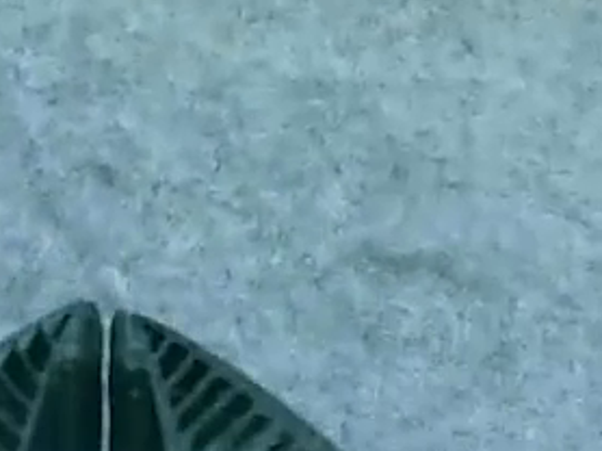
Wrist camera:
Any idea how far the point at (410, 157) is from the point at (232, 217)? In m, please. 0.050 m
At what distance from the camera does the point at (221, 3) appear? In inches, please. 9.6 in
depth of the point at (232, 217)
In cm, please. 22.5 cm
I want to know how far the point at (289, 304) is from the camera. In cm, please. 22.1 cm
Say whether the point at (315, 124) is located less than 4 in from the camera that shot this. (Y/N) N
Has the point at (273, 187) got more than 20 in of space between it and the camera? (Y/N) N
